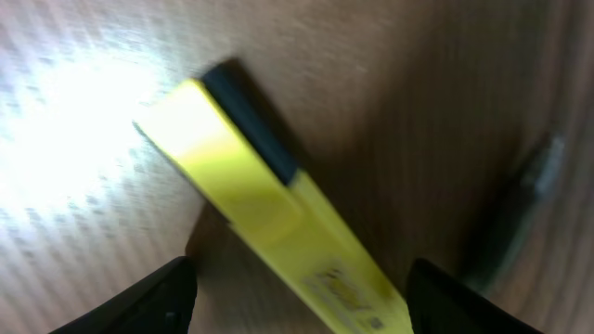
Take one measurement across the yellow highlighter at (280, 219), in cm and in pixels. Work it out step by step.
Actual span ≈ 2.3 cm
Edges: (249, 244), (319, 190)
Span in the image = √((319 − 249)² + (244 − 190)²) = 88 px
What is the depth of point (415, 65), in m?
0.080
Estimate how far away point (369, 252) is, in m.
0.104
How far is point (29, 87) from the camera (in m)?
0.073
